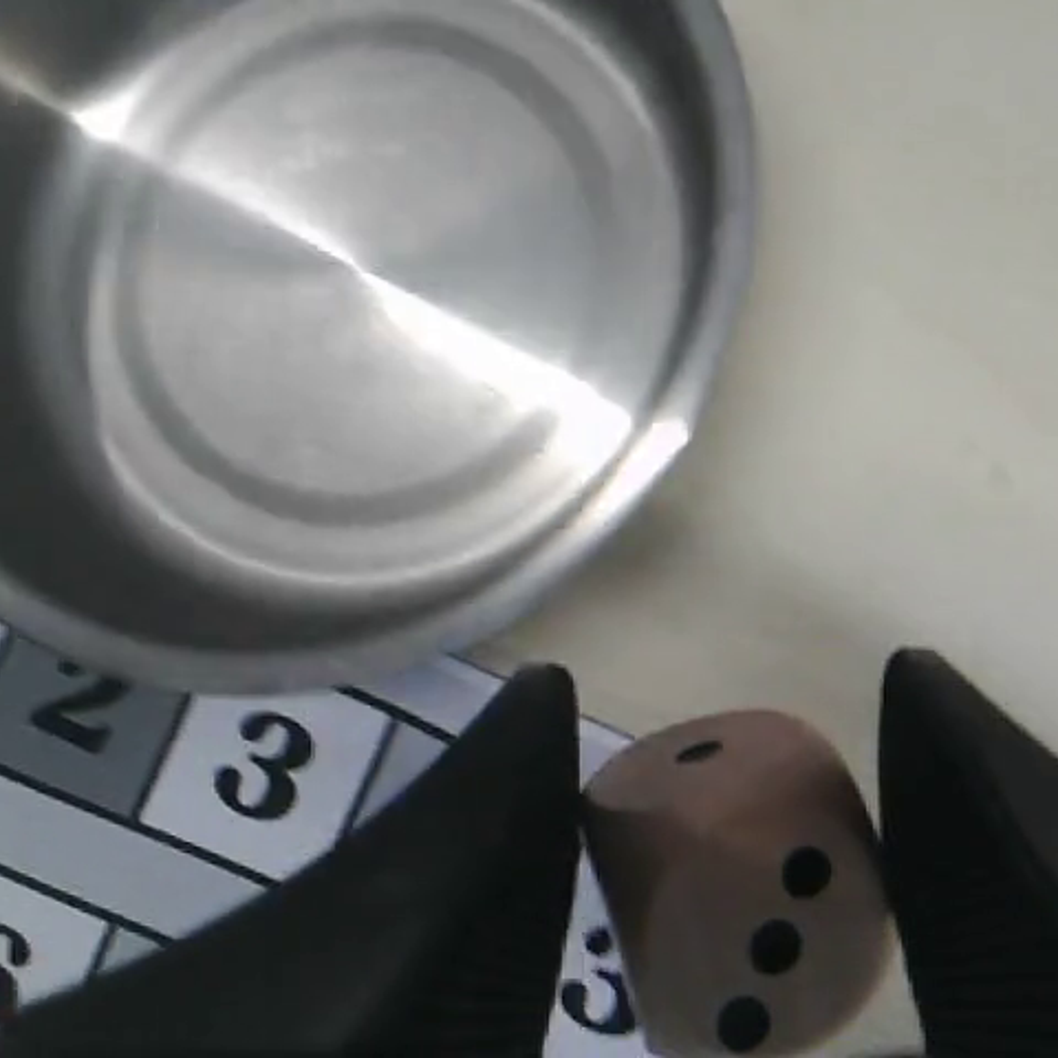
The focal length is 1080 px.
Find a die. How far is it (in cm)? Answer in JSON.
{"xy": [728, 832], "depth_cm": 10.6}
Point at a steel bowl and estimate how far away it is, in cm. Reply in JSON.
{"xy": [362, 292], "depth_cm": 24.0}
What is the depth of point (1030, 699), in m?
0.223
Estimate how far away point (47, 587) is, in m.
0.208
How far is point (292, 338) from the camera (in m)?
0.241
